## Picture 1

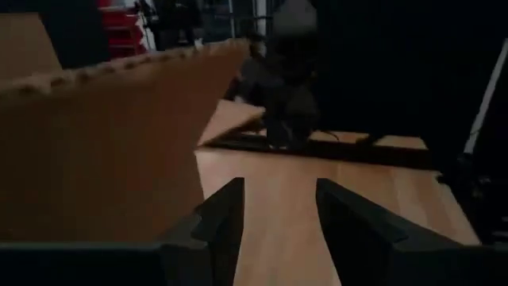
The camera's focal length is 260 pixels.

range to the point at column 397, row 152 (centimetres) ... 70.3
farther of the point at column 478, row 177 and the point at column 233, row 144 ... point at column 233, row 144
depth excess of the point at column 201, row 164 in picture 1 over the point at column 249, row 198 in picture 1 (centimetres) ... 13.7
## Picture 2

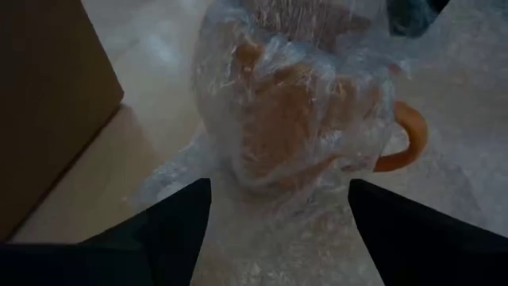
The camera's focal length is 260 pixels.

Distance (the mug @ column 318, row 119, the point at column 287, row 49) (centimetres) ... 3.4
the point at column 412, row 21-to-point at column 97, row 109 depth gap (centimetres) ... 10.7
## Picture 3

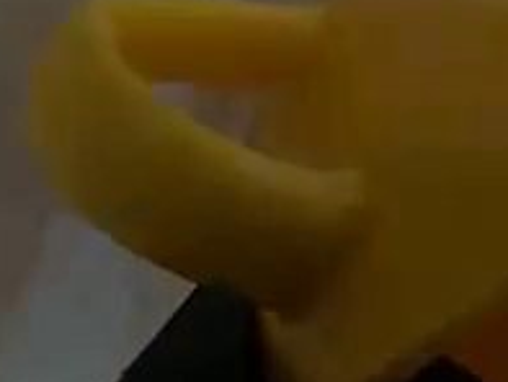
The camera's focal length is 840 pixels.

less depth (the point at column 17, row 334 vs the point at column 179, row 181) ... point at column 179, row 181
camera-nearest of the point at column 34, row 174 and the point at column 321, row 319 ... point at column 321, row 319
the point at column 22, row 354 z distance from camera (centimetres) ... 14.2
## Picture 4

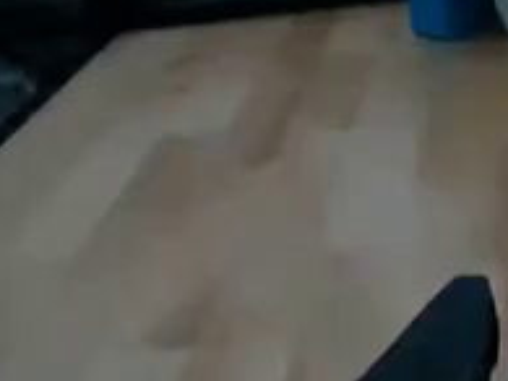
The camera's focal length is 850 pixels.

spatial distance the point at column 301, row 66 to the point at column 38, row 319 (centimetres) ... 31.1
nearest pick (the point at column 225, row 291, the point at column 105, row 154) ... point at column 225, row 291
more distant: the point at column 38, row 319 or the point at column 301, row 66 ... point at column 301, row 66
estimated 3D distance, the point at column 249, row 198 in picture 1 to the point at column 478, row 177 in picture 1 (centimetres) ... 53.6
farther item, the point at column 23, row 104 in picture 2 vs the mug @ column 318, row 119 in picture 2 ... point at column 23, row 104 in picture 2
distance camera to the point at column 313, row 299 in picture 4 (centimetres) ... 38.3
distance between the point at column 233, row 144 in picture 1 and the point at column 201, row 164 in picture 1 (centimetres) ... 12.8
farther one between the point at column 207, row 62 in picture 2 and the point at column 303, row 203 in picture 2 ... point at column 303, row 203 in picture 2
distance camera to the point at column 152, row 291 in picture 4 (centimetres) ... 42.2
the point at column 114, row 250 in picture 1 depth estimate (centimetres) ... 3.4
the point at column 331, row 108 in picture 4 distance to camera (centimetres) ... 57.0
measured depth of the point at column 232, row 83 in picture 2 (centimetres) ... 12.8
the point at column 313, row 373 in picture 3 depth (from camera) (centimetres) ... 7.8
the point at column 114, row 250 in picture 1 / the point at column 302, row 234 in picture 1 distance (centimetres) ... 50.3
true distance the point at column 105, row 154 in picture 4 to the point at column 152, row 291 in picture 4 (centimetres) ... 18.4
